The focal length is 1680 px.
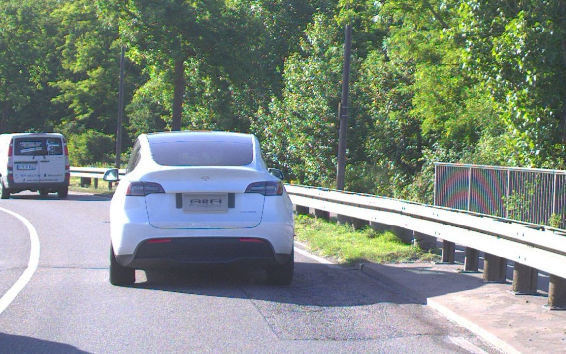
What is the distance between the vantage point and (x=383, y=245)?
21.5 metres

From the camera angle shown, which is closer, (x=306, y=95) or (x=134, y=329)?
(x=134, y=329)

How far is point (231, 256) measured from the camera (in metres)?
16.5

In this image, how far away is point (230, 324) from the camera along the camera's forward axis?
45.5 ft

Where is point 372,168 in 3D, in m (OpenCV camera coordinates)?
(2.30, -0.22, 43.13)

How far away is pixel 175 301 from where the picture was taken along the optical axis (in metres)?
15.8

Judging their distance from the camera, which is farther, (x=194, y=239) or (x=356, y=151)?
(x=356, y=151)

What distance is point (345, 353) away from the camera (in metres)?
11.9

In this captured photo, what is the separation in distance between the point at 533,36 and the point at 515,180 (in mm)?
2853

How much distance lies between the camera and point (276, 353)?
11.9m

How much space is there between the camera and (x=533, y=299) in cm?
1479

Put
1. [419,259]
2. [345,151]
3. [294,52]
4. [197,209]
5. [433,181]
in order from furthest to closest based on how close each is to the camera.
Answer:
[294,52], [345,151], [433,181], [419,259], [197,209]

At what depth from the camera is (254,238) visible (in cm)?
1653

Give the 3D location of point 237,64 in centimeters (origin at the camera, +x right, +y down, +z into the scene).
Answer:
(-124, -304, 4582)

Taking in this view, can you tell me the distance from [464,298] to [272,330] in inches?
99.8

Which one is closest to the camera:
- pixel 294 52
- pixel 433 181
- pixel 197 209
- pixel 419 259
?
pixel 197 209

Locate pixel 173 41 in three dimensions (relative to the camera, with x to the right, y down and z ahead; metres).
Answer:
(-2.96, -3.62, 45.48)

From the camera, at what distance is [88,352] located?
1199 centimetres

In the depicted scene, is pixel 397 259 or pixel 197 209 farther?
pixel 397 259

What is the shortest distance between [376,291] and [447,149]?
20.6 metres

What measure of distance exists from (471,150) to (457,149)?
402 millimetres

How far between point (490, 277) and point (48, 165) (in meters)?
31.5

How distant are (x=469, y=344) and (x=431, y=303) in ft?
10.4
